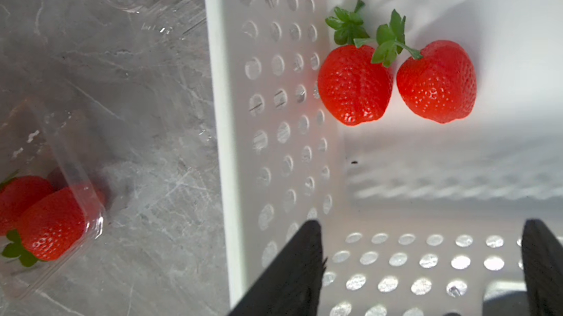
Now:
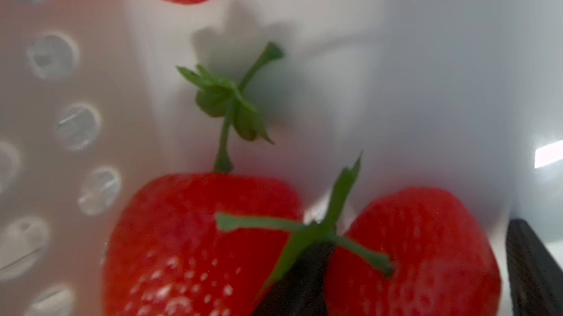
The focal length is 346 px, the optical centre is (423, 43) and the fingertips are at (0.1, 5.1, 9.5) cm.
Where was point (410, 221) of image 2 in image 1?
[431, 44]
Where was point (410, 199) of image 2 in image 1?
[433, 43]
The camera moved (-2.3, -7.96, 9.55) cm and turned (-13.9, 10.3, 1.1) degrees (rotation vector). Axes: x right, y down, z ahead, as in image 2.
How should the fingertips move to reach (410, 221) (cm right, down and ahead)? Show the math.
Match in image 1: (431, 44)
Lens distortion: small
With the camera's turn undone = (431, 44) rotated by (13.9, -10.3, -1.1) degrees = (367, -42)
Disparity in y = -42 - 221 = -263 px
Pixels from centre = -42 - 43 = -85 px
Depth = (focal length * move down - pixels from centre * move ahead) / disparity = (346 * (-7.96) - (-85) * 9.55) / (-263) = (-2754.16 - (-811.75)) / (-263) = -1942.41 / (-263) = 7.4 cm
Right of the camera ~ -0.3 cm
Down from the camera ~ 3.6 cm
From the fingertips = (right, down, depth) - fingertips = (-0.3, 3.6, 7.4) - (0.1, 5.1, 9.5) = (-0.4, -1.5, -2.1) cm
Is that point where the fingertips would close? no
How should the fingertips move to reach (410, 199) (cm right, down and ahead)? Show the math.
Match in image 1: (433, 43)
Lens distortion: small
With the camera's turn undone = (433, 43) rotated by (13.9, -10.3, -1.1) degrees = (369, -43)
Disparity in y = -43 - 199 = -242 px
Pixels from centre = -43 - 43 = -86 px
Depth = (focal length * move down - pixels from centre * move ahead) / disparity = (346 * (-7.96) - (-86) * 9.55) / (-242) = (-2754.16 - (-821.3)) / (-242) = -1932.86 / (-242) = 8.0 cm
Right of the camera ~ -0.3 cm
Down from the camera ~ 3.4 cm
From the fingertips = (right, down, depth) - fingertips = (-0.3, 3.4, 8.0) - (0.1, 5.1, 9.5) = (-0.4, -1.7, -1.5) cm
Is that point where the fingertips would close? no
